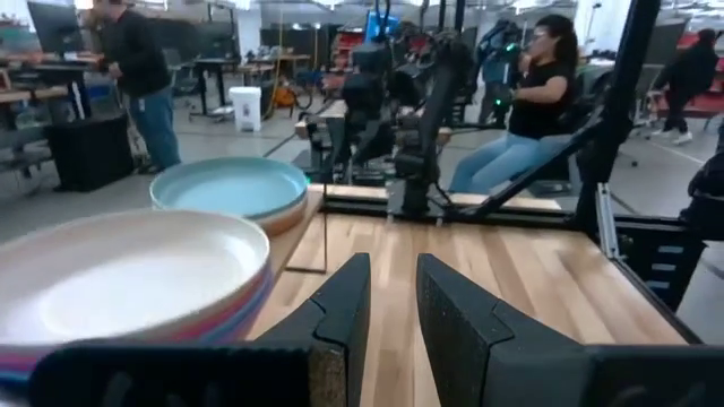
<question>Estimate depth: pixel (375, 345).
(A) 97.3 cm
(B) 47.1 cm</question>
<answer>(B) 47.1 cm</answer>
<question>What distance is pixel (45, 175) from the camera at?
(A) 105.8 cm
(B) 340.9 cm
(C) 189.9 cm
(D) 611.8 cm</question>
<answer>(B) 340.9 cm</answer>
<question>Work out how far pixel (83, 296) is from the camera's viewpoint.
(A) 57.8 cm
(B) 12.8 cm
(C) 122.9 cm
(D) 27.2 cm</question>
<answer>(D) 27.2 cm</answer>
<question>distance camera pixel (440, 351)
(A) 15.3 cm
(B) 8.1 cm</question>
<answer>(B) 8.1 cm</answer>
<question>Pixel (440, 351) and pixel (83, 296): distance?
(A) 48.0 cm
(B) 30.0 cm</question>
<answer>(B) 30.0 cm</answer>
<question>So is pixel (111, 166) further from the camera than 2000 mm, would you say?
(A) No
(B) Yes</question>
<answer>(B) Yes</answer>
